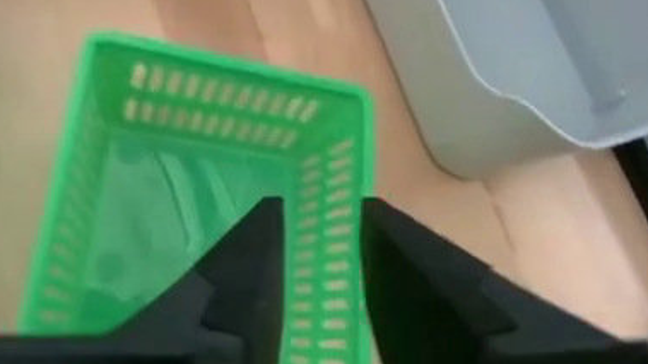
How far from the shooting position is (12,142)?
0.210 m

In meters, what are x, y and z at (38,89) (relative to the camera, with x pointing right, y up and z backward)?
(-0.120, 0.039, -0.218)

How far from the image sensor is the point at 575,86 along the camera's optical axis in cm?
34.1

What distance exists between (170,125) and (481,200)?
17.0 cm

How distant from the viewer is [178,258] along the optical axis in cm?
23.1

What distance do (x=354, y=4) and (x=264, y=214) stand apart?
0.747 ft

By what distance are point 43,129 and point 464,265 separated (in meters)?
0.195

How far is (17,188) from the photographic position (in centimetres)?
20.8

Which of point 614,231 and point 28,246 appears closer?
point 28,246

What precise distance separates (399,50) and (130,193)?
14.7 cm

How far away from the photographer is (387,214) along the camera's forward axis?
3.99 inches

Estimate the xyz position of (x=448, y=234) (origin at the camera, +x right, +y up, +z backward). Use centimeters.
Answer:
(6.2, -2.6, -29.1)

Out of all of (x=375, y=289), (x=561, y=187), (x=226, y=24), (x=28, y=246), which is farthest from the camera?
(x=561, y=187)

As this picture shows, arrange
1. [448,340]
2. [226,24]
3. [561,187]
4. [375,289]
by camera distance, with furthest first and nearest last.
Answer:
[561,187] → [226,24] → [375,289] → [448,340]

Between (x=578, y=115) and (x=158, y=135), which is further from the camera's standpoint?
(x=578, y=115)

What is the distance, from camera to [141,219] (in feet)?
0.747

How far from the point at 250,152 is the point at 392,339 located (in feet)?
0.576

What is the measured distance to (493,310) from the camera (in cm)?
6.8

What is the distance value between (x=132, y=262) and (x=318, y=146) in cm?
9.1

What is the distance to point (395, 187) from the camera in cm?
28.4

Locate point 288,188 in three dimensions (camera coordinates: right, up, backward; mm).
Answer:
(-17, -3, -256)

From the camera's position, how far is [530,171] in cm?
32.6

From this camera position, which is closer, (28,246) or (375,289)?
(375,289)
